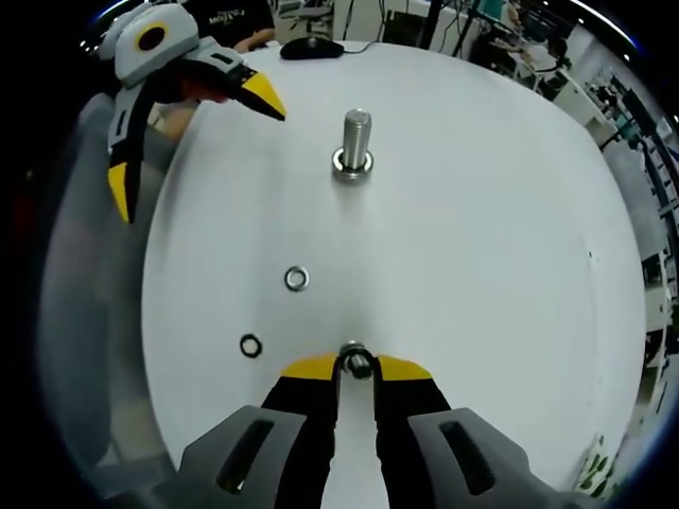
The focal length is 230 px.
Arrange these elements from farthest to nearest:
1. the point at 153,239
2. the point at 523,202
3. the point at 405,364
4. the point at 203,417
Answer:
1. the point at 523,202
2. the point at 153,239
3. the point at 203,417
4. the point at 405,364

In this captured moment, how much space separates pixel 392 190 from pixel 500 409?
235 mm

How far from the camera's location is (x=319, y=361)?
0.316ft

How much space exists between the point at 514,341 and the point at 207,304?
27.4 cm

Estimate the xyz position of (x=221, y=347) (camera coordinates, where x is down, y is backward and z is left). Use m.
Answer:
(0.069, -0.149, 0.099)

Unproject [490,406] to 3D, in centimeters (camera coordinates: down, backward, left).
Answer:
(13.4, -14.1, -13.1)

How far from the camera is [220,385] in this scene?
0.458ft

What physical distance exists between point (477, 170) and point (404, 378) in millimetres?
229

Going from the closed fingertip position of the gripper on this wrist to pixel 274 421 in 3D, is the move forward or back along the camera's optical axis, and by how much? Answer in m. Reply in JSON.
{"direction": "back", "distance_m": 0.073}

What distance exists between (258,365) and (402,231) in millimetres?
156

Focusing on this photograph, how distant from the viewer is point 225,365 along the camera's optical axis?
0.475 feet

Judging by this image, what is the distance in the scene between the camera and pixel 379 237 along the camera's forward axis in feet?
0.585

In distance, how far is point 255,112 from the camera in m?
0.218

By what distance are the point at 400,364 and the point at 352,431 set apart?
93mm

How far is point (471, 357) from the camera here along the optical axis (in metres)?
0.154

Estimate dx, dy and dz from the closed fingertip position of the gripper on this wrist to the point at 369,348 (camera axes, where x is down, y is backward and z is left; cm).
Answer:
(0.3, -2.9, -1.3)

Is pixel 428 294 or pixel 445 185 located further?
pixel 445 185

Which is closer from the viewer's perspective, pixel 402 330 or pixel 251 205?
pixel 402 330

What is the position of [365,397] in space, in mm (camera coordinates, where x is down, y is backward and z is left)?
(102, -144, -14)

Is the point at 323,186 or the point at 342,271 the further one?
the point at 323,186

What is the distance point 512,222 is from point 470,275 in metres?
0.091

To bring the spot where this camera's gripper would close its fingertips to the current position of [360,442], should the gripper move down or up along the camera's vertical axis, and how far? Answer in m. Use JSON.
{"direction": "down", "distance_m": 0.081}

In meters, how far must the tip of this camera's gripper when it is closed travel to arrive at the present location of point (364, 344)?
0.031

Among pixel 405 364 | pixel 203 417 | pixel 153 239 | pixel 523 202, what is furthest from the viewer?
pixel 523 202

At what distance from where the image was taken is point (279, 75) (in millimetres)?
246

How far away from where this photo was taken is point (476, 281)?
0.172 meters

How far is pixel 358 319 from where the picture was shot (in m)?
0.160
